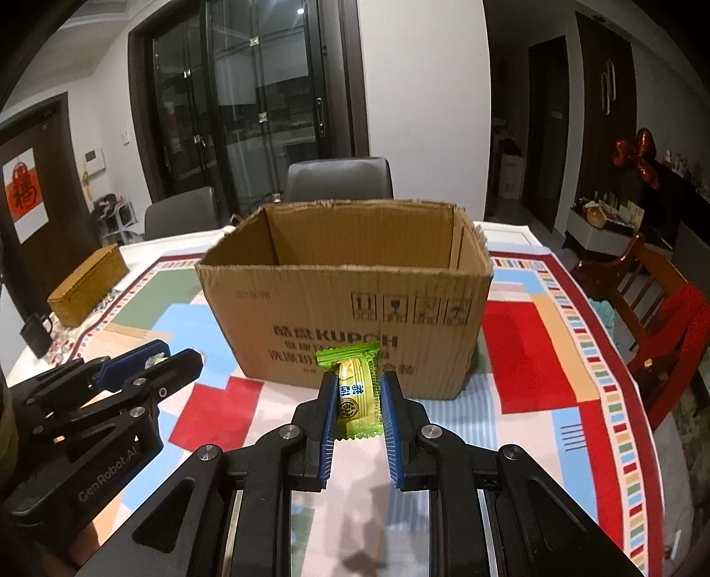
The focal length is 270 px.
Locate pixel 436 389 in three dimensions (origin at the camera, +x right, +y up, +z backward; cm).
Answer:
(7.0, -7.7, -23.5)

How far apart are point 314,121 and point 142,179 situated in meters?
1.306

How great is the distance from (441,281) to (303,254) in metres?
0.213

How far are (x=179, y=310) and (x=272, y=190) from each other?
1.291 metres

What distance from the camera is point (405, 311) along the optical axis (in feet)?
0.596

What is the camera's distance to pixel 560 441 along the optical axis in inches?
7.49

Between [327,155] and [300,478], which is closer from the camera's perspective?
[300,478]

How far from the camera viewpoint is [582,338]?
28.4 centimetres

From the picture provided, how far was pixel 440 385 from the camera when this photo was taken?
229 mm

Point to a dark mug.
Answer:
[36, 335]

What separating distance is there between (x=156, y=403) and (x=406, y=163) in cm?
133.0

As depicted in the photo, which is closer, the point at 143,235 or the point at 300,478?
the point at 300,478

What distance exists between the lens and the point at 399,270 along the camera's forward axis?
164 mm

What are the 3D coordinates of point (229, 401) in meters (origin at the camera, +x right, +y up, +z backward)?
(-0.141, -0.105, -0.262)

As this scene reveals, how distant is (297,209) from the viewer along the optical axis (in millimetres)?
297

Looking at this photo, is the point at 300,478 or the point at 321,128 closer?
the point at 300,478

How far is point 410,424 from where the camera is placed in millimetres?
81

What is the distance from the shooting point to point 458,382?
225 millimetres
